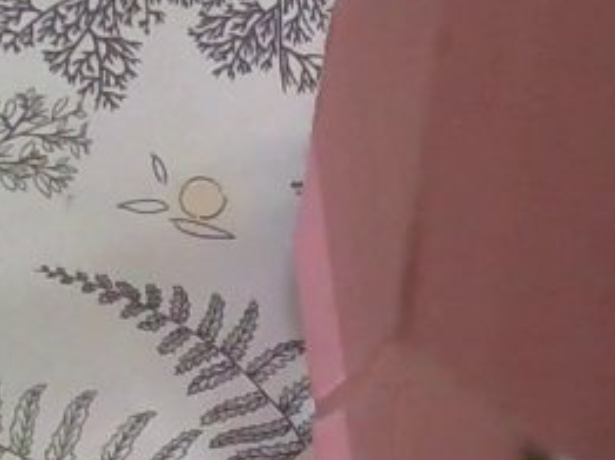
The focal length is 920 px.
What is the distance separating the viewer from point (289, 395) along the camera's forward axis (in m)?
0.152

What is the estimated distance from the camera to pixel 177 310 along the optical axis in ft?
0.500

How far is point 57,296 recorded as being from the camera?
151mm

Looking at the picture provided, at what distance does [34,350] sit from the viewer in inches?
5.89

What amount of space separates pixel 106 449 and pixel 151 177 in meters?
0.045

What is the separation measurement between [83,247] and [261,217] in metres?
0.029

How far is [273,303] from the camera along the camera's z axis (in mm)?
154

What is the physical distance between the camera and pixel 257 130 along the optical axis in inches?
6.24

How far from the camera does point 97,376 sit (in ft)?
0.491

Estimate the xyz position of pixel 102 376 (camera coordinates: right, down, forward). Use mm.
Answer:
(-33, 24, 150)

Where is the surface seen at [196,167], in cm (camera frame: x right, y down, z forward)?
(-1.8, -1.0, 15.7)

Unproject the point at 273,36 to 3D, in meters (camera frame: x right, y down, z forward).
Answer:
(-0.005, -0.032, 0.161)

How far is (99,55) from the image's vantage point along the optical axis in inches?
6.23

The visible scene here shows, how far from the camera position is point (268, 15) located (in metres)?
0.162
